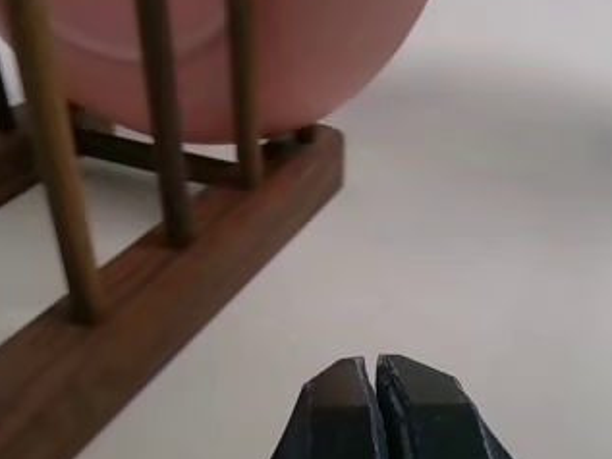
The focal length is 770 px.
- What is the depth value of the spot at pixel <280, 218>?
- around 230 millimetres
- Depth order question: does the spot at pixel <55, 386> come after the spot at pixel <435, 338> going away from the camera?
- nope
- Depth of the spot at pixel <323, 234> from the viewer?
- around 240 millimetres
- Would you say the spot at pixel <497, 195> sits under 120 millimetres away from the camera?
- nope
